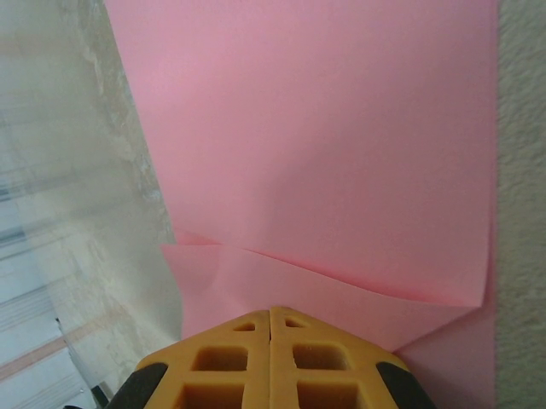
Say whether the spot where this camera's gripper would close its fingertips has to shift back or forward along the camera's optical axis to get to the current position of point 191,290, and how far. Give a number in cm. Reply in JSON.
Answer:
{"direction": "forward", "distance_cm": 3.3}

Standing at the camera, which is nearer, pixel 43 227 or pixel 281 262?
pixel 281 262

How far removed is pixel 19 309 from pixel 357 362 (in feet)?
2.314

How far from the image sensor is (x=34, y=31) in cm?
16.6

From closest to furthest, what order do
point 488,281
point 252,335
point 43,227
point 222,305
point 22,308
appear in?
point 488,281 → point 252,335 → point 222,305 → point 43,227 → point 22,308

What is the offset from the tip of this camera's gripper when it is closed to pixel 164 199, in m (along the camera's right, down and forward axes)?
(-0.039, -0.035, 0.026)

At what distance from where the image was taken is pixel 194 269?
0.392ft

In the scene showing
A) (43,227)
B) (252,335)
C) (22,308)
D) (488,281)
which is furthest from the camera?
(22,308)

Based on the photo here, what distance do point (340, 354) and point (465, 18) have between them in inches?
2.47

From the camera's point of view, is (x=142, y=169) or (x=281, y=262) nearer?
(x=281, y=262)

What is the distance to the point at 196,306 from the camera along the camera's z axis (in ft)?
0.423

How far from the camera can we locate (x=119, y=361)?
0.291 meters

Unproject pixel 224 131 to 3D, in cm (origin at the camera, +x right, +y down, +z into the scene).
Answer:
(-1.1, -1.8, 8.4)

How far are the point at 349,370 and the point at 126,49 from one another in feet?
0.358

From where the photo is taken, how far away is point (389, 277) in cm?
6.2

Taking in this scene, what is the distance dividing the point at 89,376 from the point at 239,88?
1.963 ft

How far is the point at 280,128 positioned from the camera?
7.0cm

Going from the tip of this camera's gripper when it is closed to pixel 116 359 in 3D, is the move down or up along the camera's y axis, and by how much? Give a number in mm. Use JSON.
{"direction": "down", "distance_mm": 106}

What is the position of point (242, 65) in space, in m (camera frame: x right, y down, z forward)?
(-0.006, -0.030, 0.072)

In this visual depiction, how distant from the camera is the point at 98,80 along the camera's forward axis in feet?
0.424

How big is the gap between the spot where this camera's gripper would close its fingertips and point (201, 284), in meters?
0.036

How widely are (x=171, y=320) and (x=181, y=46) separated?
12.3 centimetres

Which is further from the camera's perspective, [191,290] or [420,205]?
[191,290]

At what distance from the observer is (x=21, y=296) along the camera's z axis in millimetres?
578

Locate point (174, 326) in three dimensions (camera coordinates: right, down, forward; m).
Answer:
(-0.045, 0.059, 0.157)

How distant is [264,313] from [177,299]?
0.233ft

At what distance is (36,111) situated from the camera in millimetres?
217
